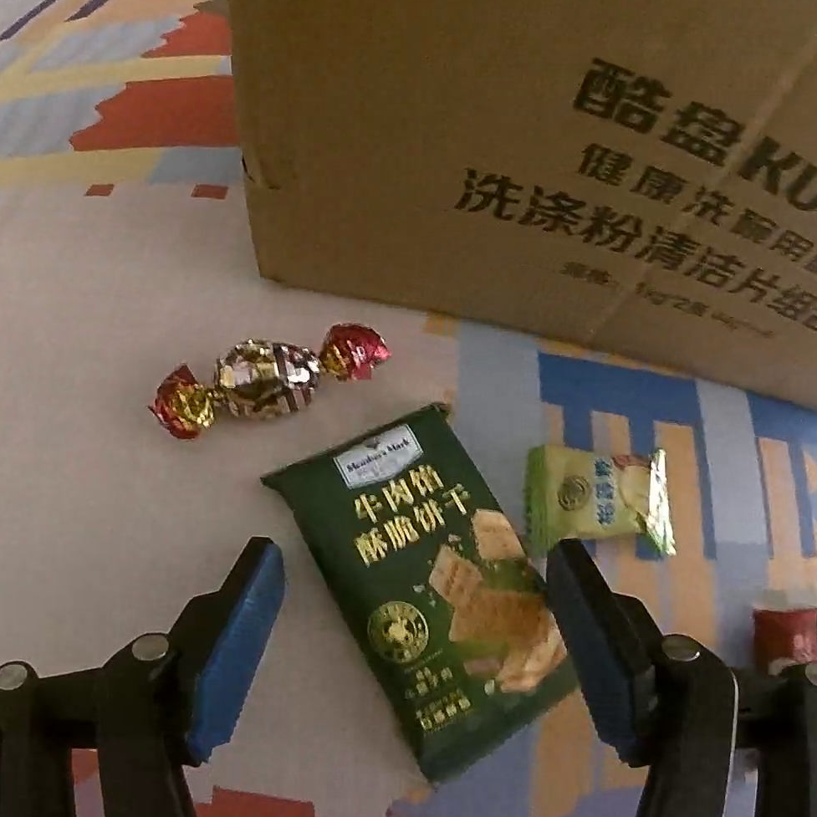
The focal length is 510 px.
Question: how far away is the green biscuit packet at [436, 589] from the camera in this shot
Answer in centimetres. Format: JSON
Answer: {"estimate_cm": 11.4}

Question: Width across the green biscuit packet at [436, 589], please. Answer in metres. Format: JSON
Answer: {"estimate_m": 0.045}

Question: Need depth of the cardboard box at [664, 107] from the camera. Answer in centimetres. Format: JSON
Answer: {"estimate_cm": 7.4}

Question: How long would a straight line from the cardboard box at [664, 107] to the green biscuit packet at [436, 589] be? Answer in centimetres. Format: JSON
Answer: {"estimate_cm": 11.2}

